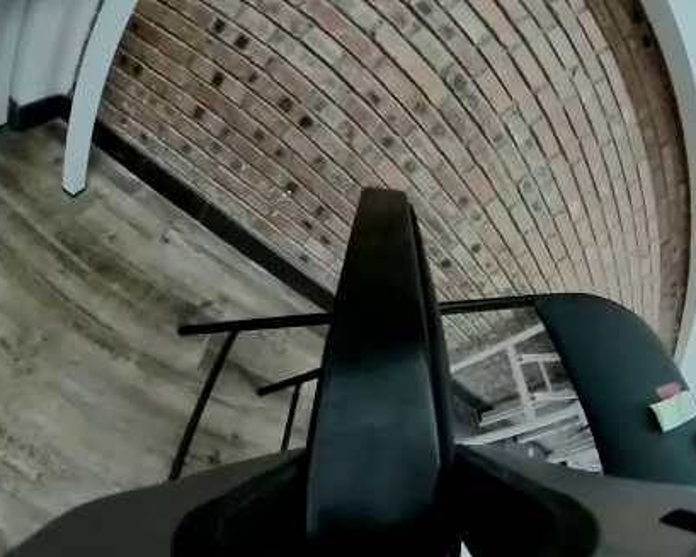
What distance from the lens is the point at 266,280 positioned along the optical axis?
35.86 inches

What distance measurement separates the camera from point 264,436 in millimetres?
582

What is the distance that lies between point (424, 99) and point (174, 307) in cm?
82.2

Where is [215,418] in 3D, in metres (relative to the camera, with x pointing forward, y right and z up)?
(0.540, -0.332, -0.322)

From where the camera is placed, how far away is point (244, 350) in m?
0.703

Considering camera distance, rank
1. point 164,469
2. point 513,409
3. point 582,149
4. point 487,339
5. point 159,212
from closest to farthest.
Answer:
1. point 164,469
2. point 582,149
3. point 159,212
4. point 487,339
5. point 513,409

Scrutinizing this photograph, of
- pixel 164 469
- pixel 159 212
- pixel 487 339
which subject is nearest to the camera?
pixel 164 469

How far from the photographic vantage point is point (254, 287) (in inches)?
33.98

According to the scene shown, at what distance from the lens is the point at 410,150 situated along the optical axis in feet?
2.124

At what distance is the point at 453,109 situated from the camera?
56.7 centimetres

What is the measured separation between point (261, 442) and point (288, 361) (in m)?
0.259

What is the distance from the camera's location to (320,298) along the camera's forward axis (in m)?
0.983

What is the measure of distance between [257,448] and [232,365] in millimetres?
230

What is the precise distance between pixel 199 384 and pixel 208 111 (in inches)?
28.44

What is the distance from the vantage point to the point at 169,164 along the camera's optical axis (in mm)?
751

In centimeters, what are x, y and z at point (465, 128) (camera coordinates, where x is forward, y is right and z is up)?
(58.7, 28.4, 39.5)

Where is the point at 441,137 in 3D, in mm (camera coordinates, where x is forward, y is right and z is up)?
(612, 228, 373)

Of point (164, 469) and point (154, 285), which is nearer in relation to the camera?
point (164, 469)

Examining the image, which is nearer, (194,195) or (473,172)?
(473,172)

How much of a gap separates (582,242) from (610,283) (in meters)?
0.293

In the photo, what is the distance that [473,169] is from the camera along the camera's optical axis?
642 millimetres

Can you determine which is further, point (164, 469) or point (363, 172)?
point (363, 172)

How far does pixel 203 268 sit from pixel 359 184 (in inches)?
20.85
